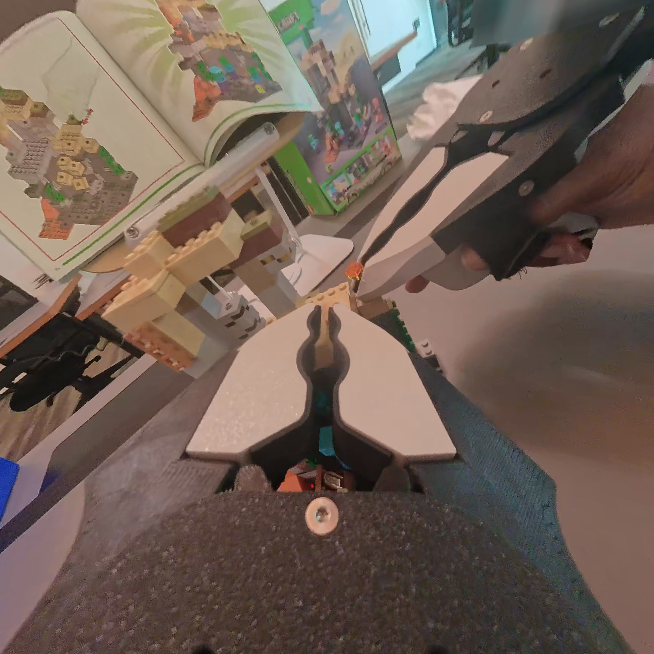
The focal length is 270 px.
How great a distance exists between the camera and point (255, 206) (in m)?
1.714

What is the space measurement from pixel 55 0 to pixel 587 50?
44.5 centimetres

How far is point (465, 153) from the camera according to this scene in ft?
0.485

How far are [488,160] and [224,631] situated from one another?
0.533 ft

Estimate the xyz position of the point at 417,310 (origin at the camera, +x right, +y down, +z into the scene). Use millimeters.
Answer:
(87, -16, 263)

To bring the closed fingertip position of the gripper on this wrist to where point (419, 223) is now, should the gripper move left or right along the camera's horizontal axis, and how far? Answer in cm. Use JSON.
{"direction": "right", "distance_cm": 4.7}

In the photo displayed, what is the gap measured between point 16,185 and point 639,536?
0.512 metres

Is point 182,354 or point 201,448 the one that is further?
point 182,354

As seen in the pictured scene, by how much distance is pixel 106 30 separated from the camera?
0.873ft

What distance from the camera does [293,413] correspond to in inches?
2.86

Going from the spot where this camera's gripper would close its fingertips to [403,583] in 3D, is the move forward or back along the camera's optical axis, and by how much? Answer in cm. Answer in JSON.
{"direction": "back", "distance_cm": 10.2}

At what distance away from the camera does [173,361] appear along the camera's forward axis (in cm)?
14.2

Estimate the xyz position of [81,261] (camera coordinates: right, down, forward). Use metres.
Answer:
(-0.251, -0.067, 0.281)

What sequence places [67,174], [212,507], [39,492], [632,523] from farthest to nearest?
1. [39,492]
2. [67,174]
3. [632,523]
4. [212,507]

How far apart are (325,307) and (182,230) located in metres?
0.084

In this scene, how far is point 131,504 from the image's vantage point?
0.175ft

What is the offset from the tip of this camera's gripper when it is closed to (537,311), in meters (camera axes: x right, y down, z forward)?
(0.159, -0.002, 0.062)

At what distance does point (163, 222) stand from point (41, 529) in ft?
1.403

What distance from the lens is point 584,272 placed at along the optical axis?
207 millimetres

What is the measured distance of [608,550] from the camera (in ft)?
0.394

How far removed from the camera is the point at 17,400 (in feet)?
5.379

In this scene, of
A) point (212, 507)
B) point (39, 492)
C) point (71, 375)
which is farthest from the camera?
point (71, 375)

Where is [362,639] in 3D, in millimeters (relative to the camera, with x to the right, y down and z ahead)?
(5, 42, 37)

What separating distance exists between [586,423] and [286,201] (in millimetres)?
2029

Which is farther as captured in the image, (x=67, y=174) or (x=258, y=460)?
(x=67, y=174)

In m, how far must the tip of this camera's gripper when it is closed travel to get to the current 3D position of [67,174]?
0.320

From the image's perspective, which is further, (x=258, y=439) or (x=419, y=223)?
(x=419, y=223)
